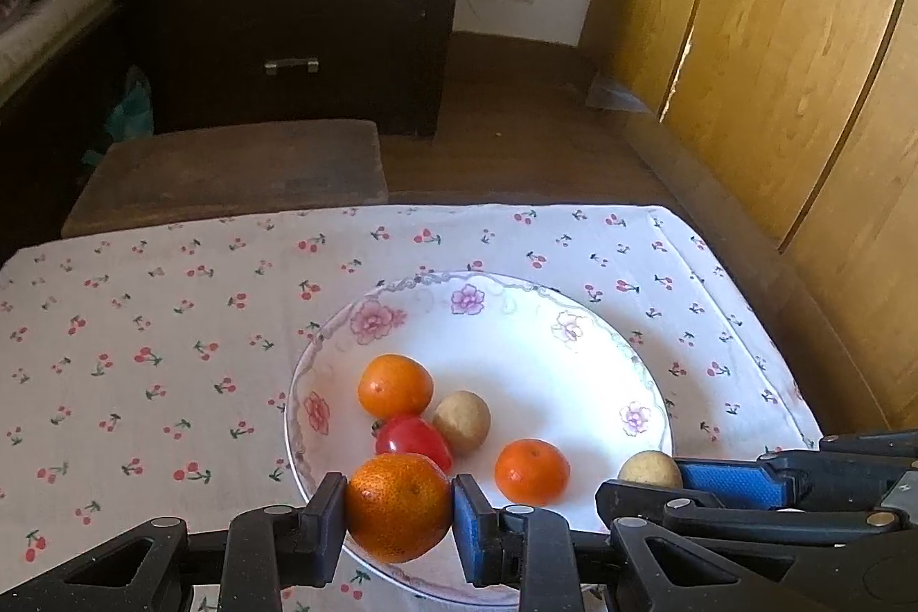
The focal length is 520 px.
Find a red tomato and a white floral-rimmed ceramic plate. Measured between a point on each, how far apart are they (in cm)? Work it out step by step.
Red tomato: at (404, 432), depth ≈ 22.9 cm
White floral-rimmed ceramic plate: at (553, 372), depth ≈ 28.6 cm
Offset in the image plane ≈ 8.9 cm
Depth offset = 28.6 − 22.9 = 5.7 cm
Distance = √(offset in the image plane² + depth offset²) = √(8.9² + 5.7²) = 10.6 cm
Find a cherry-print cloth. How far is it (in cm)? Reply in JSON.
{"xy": [115, 385], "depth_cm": 27.1}
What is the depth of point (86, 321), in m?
0.300
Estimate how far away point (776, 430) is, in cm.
27.2
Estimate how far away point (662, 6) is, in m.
0.792
